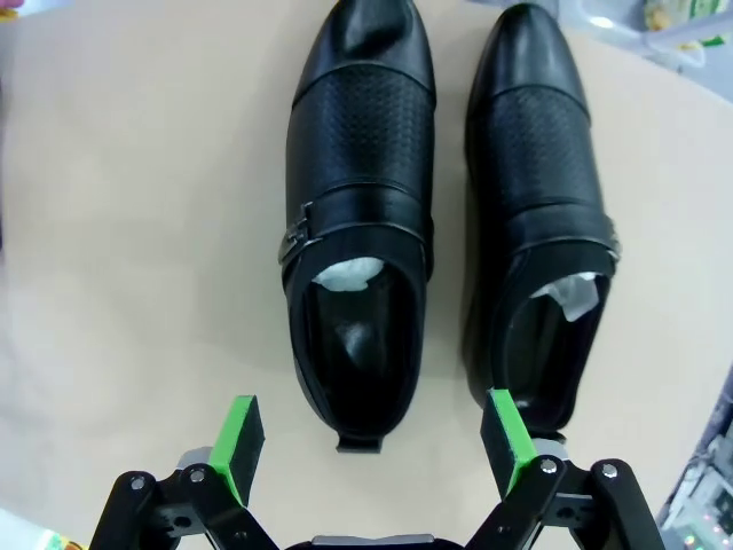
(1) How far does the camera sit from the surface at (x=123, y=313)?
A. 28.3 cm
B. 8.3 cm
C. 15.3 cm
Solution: A
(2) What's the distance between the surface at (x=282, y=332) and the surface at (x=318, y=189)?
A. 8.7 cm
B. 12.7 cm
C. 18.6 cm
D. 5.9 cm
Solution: B
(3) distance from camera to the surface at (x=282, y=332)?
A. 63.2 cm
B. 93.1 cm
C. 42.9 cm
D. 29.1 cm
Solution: D
